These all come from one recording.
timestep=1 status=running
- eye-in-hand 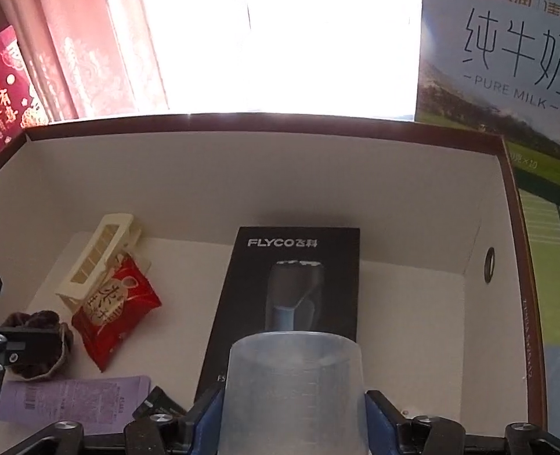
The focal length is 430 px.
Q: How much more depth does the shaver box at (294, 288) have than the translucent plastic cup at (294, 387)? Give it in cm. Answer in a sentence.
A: Compared with the translucent plastic cup at (294, 387), the shaver box at (294, 288) is farther from the lens by 12.2 centimeters.
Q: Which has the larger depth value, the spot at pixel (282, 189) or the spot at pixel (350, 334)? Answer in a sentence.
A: Comparing the spot at pixel (282, 189) with the spot at pixel (350, 334), the object at greater depth is the spot at pixel (282, 189).
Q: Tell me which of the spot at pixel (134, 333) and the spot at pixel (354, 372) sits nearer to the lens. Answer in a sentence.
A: Between the spot at pixel (354, 372) and the spot at pixel (134, 333), the nearer to the camera turns out to be the spot at pixel (354, 372).
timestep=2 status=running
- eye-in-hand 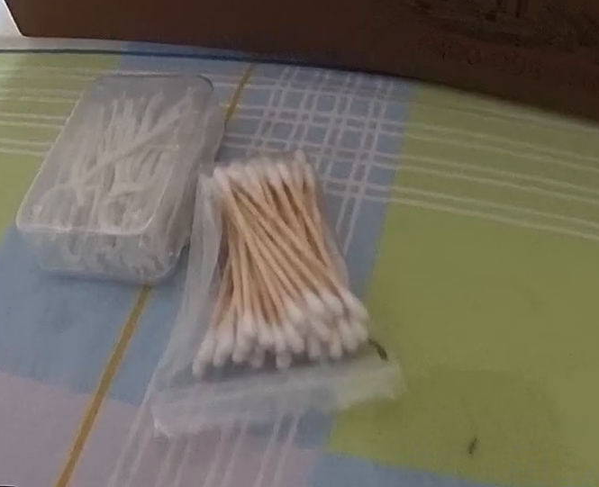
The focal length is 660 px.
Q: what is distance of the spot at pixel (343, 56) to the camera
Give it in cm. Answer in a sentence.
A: The distance from the camera to the spot at pixel (343, 56) comes out to 28.9 centimeters.
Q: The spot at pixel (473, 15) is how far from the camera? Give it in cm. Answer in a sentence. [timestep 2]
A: From the lens, the spot at pixel (473, 15) is about 24.7 centimeters away.
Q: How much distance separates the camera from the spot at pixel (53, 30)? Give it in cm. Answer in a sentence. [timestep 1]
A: The spot at pixel (53, 30) is at a depth of 125.4 centimeters.
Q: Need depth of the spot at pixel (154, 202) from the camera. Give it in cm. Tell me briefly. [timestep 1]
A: The spot at pixel (154, 202) sits 31.8 centimeters from the camera.
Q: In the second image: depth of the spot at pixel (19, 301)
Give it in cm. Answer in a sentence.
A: In camera coordinates, the spot at pixel (19, 301) has a depth of 23.7 centimeters.
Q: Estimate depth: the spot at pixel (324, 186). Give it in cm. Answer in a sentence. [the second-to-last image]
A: The camera is separated from the spot at pixel (324, 186) by 26.7 centimeters.
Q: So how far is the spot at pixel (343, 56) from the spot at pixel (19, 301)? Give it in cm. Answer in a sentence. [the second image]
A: Going straight from the spot at pixel (343, 56) to the spot at pixel (19, 301) covers 17.0 centimeters.
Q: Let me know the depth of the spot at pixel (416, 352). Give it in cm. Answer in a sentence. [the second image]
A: The image puts the spot at pixel (416, 352) at a depth of 21.2 centimeters.
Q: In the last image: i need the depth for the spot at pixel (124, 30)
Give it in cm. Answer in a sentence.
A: From where the picture was taken, the spot at pixel (124, 30) is about 31.7 centimeters away.
